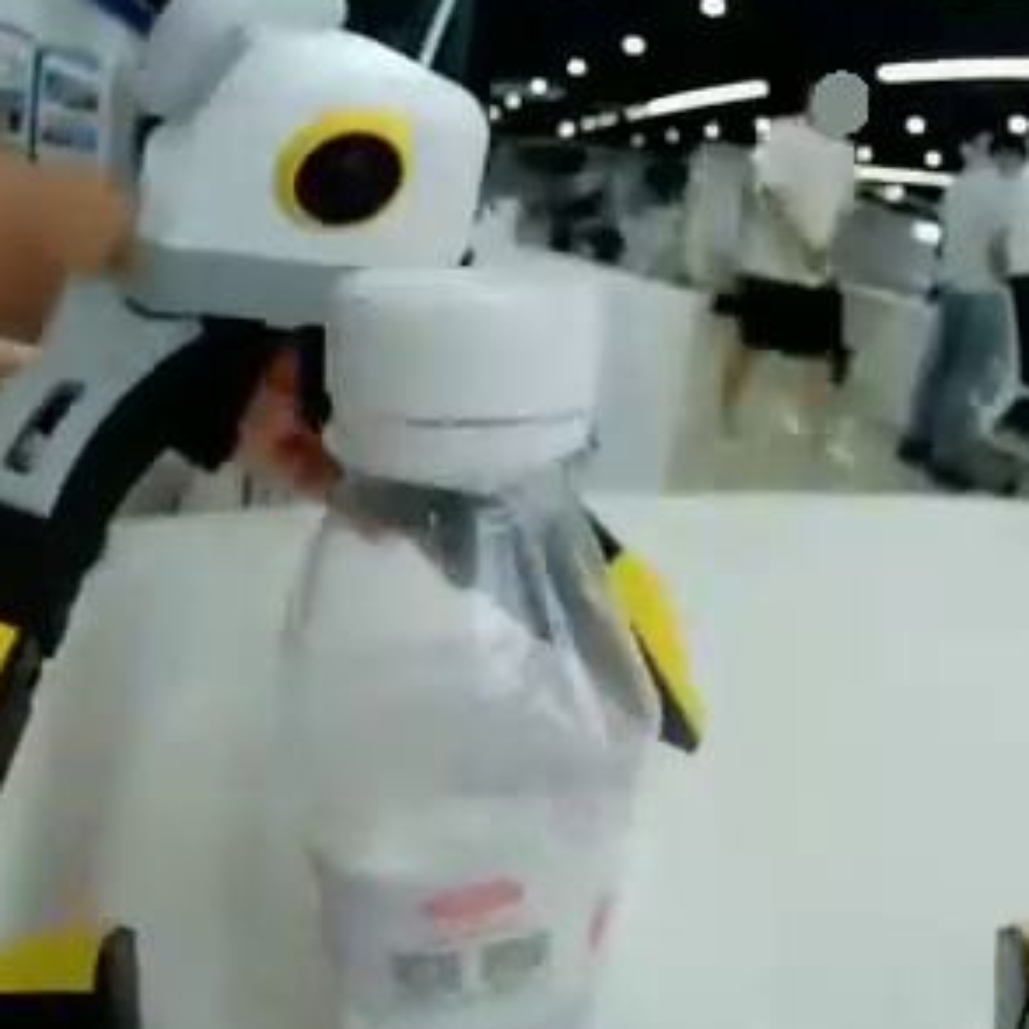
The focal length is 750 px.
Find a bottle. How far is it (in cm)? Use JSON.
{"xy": [463, 680], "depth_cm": 8.7}
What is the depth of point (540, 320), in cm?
7.2
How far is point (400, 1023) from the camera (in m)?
0.11
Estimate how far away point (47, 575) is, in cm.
10.2
